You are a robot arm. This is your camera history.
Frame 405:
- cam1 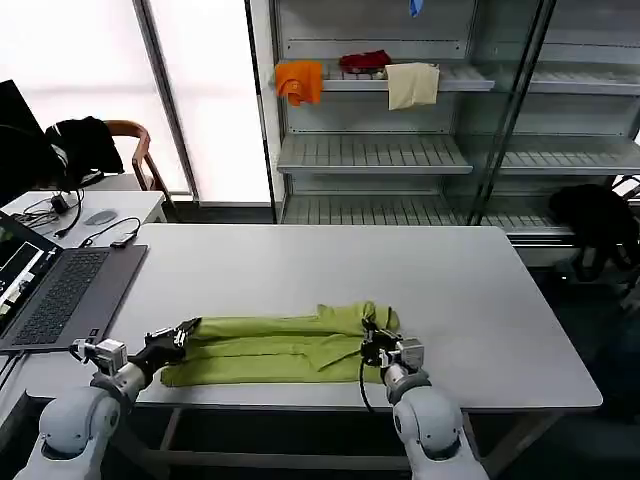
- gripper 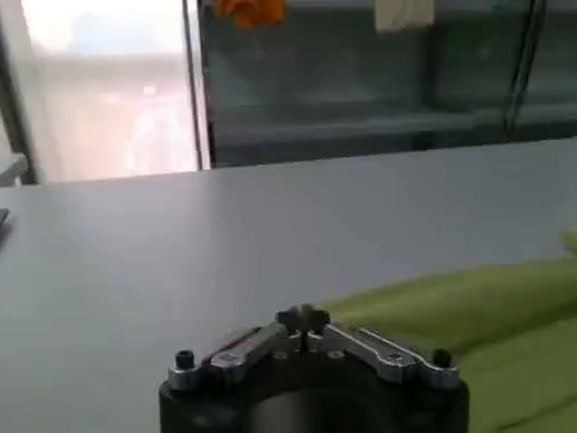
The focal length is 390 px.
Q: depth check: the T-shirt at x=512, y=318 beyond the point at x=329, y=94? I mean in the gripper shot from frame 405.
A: no
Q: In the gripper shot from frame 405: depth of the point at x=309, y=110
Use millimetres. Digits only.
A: 1419
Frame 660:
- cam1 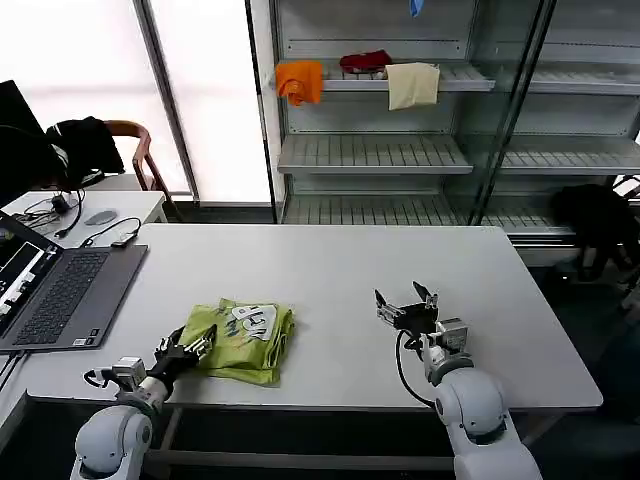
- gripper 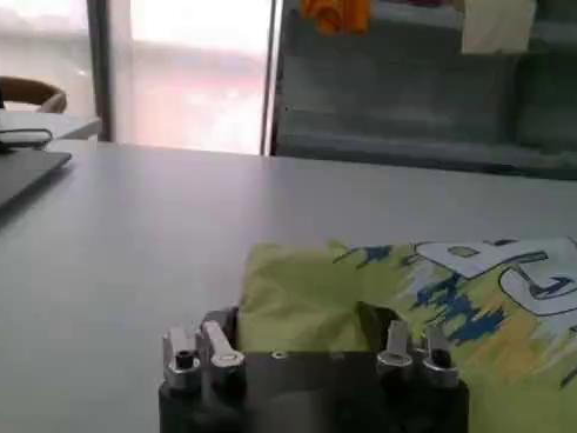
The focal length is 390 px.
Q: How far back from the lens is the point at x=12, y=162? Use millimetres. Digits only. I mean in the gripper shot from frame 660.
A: 408
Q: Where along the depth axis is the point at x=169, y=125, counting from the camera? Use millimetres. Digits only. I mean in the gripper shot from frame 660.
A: 1694
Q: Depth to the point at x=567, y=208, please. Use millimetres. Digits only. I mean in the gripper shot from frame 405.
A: 456
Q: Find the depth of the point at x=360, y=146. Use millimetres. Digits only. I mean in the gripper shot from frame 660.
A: 1139
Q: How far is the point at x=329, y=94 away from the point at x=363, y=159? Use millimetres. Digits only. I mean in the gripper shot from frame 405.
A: 986
